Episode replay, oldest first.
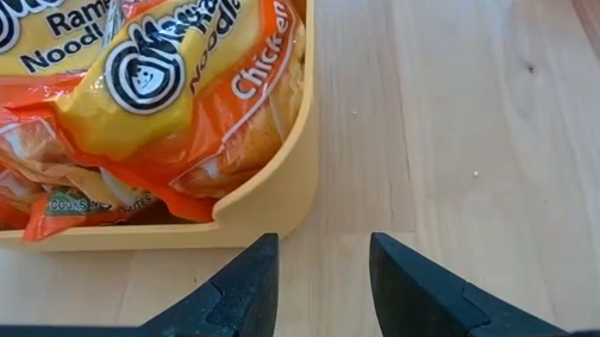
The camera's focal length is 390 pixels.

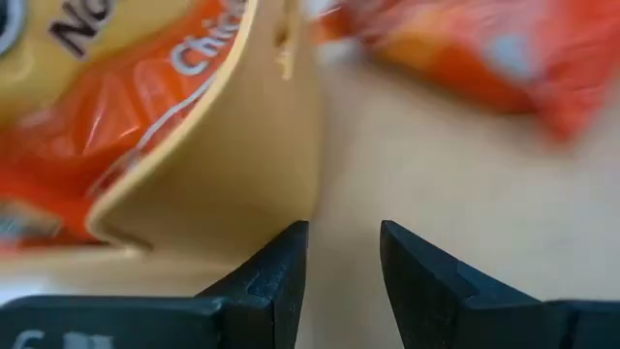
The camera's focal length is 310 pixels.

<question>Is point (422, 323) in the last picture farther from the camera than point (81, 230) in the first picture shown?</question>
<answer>Nope</answer>
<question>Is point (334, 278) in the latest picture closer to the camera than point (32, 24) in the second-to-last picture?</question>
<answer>Yep</answer>
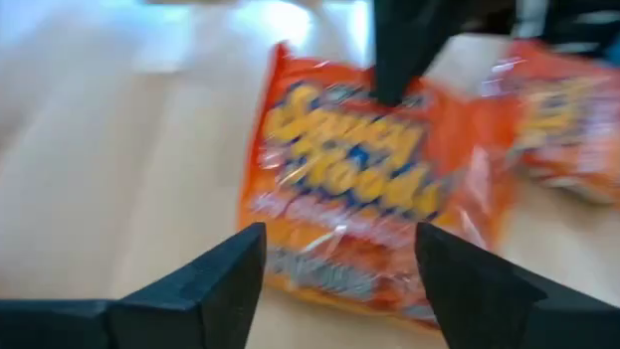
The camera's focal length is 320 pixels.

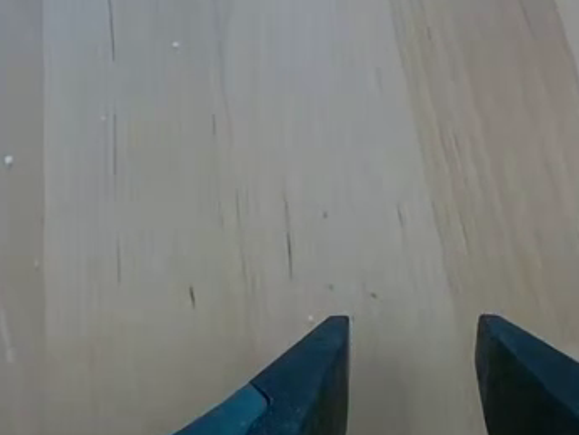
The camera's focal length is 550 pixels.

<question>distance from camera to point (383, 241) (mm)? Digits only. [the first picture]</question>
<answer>99</answer>
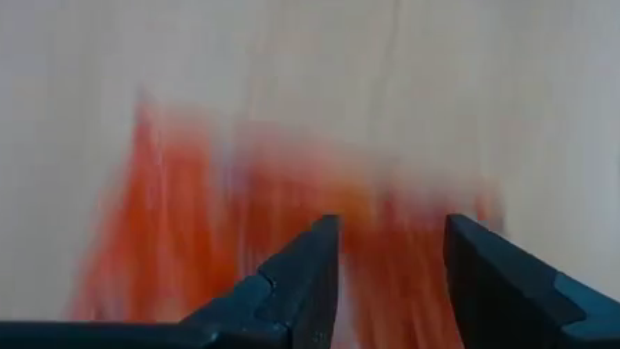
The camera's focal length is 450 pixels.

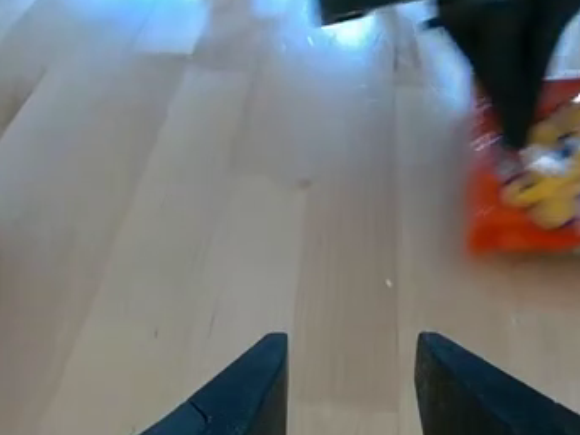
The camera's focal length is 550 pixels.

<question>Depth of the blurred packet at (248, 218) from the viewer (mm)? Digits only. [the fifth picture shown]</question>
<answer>146</answer>
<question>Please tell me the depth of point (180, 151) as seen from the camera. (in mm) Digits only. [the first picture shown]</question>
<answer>126</answer>
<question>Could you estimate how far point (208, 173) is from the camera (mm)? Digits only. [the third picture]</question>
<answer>210</answer>
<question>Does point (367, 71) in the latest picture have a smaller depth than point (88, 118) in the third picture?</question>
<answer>Nope</answer>
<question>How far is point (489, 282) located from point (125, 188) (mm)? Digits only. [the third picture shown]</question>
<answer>201</answer>
